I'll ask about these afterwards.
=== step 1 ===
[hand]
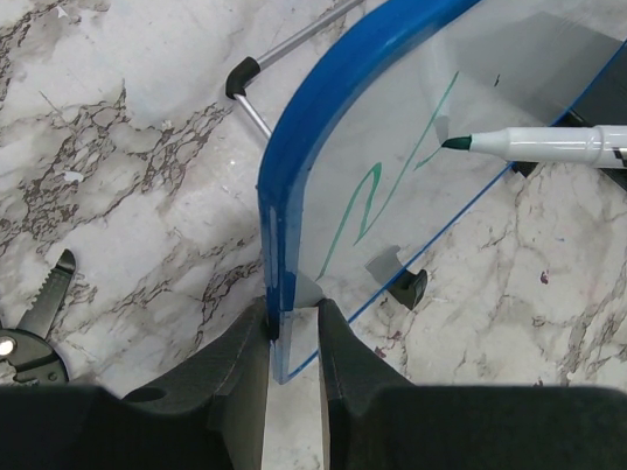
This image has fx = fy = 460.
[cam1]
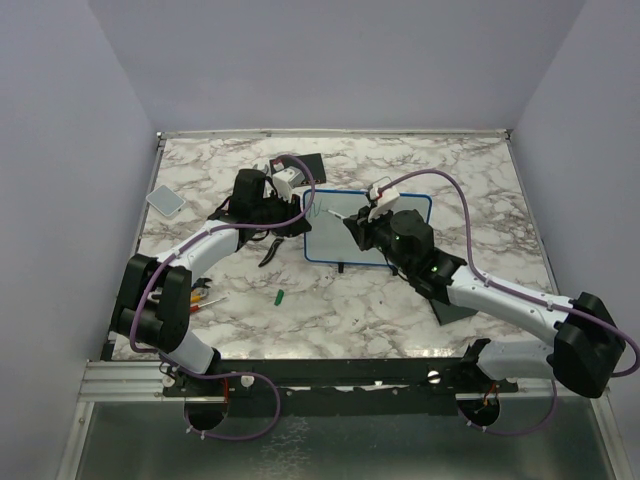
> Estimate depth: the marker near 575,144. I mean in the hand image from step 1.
4.3 in.
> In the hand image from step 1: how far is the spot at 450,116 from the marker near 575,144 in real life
1.2 in.
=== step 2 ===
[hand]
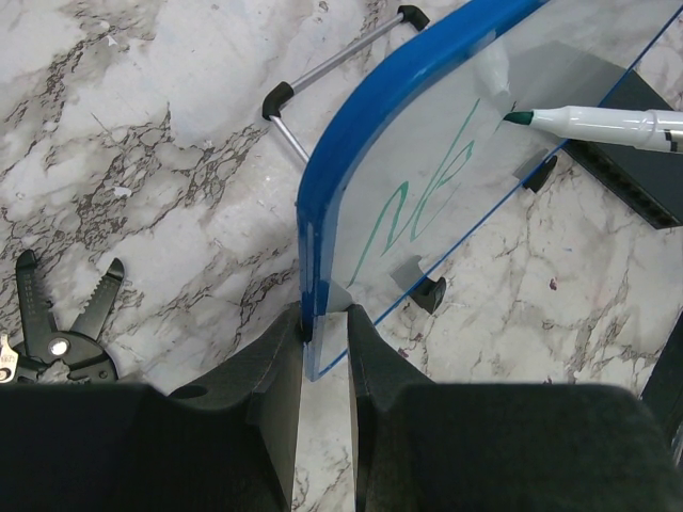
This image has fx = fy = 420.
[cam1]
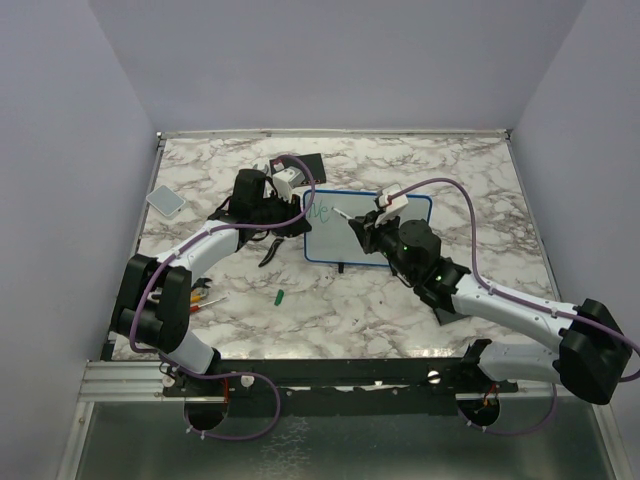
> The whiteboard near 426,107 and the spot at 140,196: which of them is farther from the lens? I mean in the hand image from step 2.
The spot at 140,196.
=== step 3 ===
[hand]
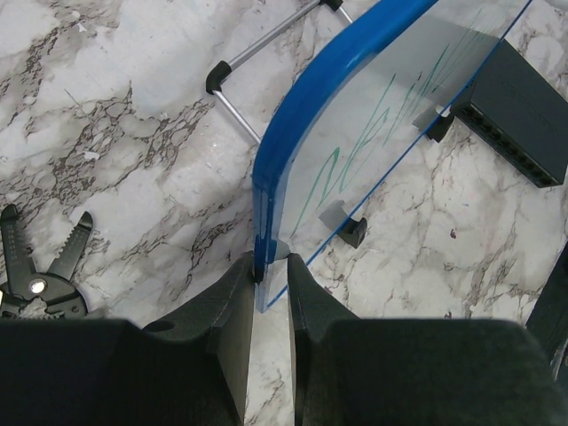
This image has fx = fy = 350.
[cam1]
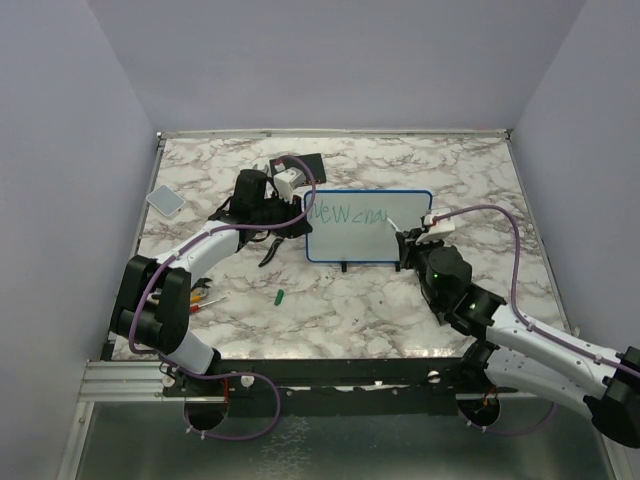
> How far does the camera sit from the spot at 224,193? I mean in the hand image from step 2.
9.6 in.
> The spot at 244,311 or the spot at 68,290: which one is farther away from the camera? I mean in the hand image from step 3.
The spot at 68,290.
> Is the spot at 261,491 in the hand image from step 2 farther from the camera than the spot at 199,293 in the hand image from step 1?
No.
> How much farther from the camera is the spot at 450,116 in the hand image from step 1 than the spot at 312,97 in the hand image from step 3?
2.4 in.
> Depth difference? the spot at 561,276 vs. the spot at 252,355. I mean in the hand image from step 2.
9.8 in.
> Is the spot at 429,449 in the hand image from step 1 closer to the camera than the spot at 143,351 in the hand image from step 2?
Yes.
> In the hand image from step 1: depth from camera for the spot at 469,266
12.4 in.
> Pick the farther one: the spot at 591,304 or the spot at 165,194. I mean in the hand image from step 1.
The spot at 591,304.
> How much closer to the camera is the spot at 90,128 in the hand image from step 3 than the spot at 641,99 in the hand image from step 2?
5.9 in.
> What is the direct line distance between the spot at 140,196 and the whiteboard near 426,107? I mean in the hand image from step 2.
7.8 in.
